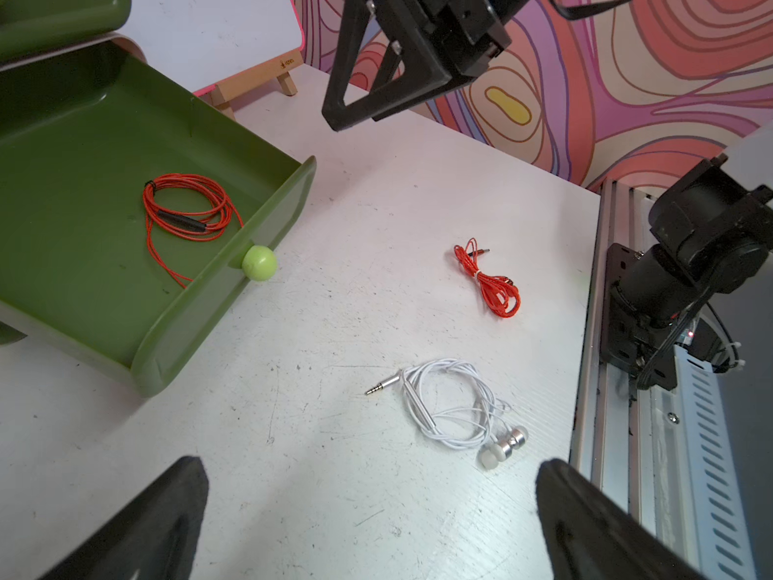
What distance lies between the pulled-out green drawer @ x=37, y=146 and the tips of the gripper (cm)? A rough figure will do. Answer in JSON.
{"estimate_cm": 31}

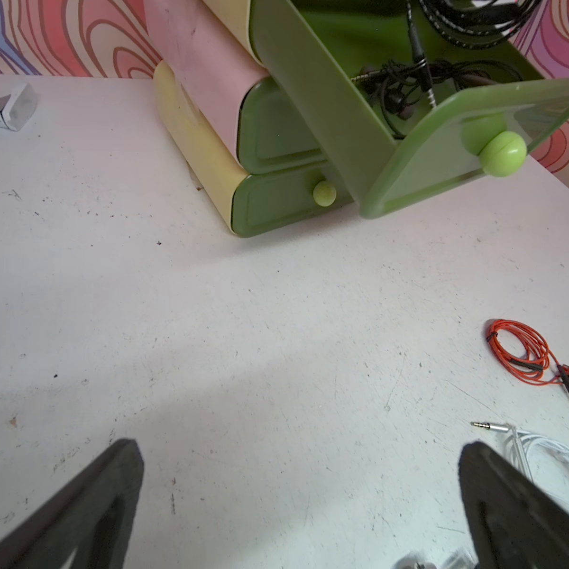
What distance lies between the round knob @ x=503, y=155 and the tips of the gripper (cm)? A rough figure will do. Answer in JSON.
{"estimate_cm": 18}

